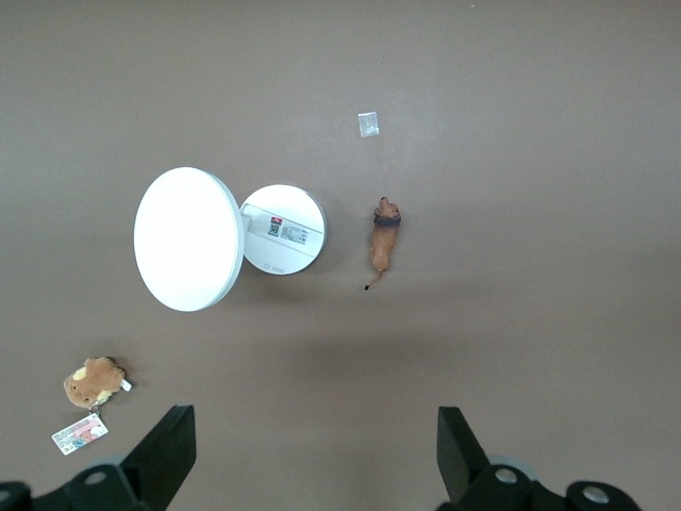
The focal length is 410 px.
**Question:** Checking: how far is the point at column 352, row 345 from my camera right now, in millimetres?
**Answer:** 588 mm from the camera.

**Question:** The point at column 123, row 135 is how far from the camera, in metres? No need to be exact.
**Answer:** Estimated at 0.56 m.

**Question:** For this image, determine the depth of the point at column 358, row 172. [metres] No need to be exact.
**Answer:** I'd say 0.55 m.

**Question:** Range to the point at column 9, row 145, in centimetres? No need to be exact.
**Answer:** Maybe 58 cm.

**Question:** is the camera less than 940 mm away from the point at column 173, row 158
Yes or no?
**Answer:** Yes

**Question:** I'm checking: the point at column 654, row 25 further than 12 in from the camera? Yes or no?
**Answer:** Yes

